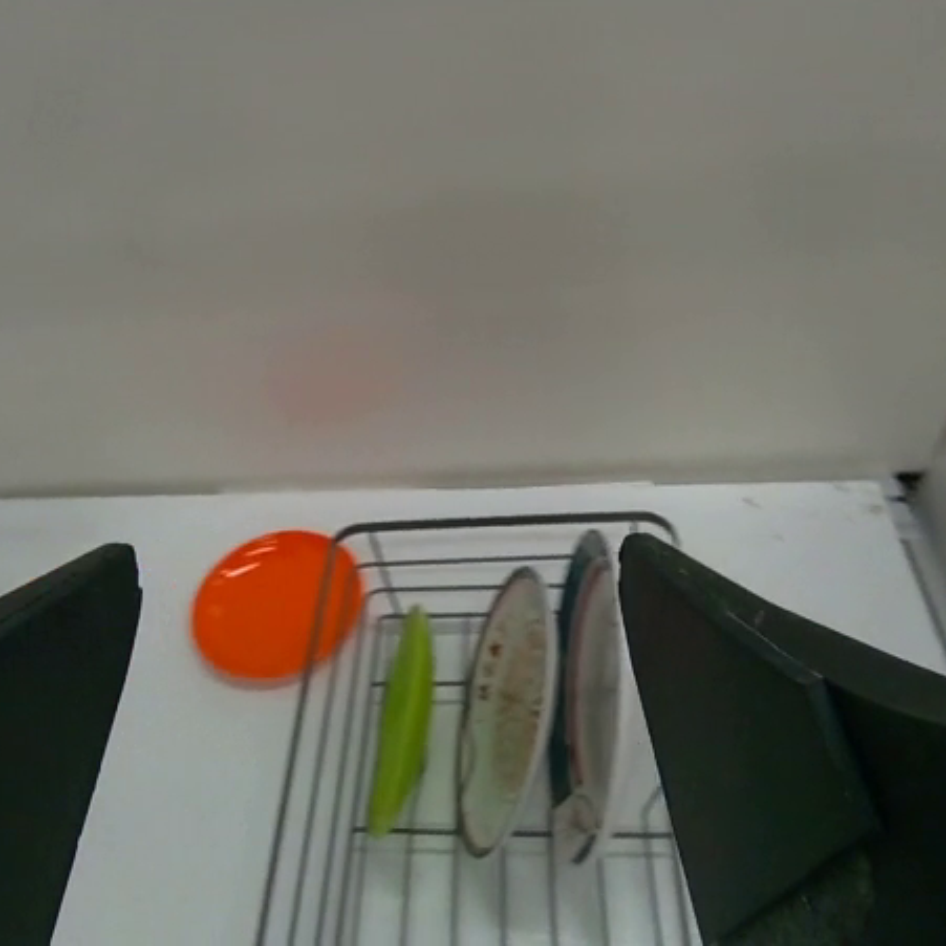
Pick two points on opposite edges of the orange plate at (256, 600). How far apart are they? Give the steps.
Real size ~ 14.7 cm
Edge pixels: (201, 653), (351, 559)
Apparent size = sqrt((351 - 201)**2 + (653 - 559)**2) = 177 px
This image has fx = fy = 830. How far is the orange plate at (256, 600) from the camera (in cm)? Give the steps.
Depth = focal length * real size / apparent size = 830 * 14.7 / 177 = 68.9 cm
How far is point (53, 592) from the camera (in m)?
0.12
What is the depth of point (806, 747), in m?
0.08
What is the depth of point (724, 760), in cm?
9.9
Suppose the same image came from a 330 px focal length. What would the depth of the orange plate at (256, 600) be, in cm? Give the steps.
Depth = focal length * real size / apparent size = 330 * 14.7 / 177 = 27.4 cm
